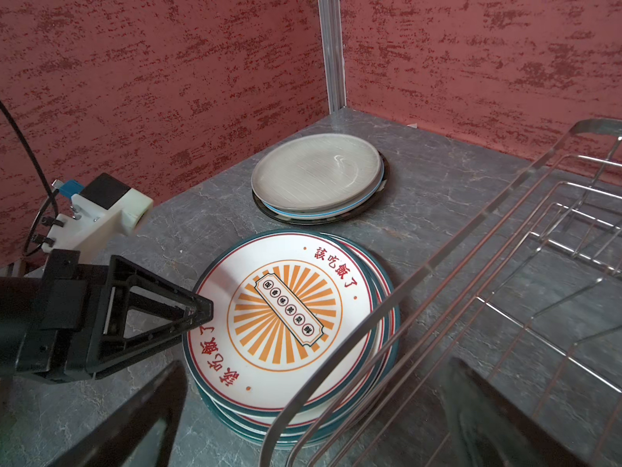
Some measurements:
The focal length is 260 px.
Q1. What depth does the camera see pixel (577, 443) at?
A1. 189 mm

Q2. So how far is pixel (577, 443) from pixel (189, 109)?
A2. 646 mm

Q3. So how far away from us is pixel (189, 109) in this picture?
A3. 507 mm

